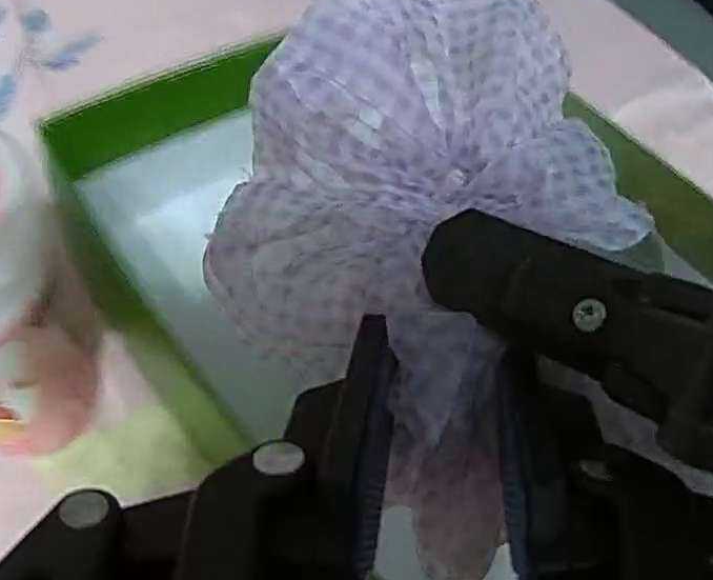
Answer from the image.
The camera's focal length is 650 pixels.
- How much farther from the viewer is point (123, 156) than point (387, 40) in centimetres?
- approx. 12.0 cm
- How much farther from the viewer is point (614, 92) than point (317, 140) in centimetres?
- approx. 28.6 cm
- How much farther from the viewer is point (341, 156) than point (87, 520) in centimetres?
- approx. 4.6 cm
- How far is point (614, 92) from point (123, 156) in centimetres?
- approx. 33.0 cm
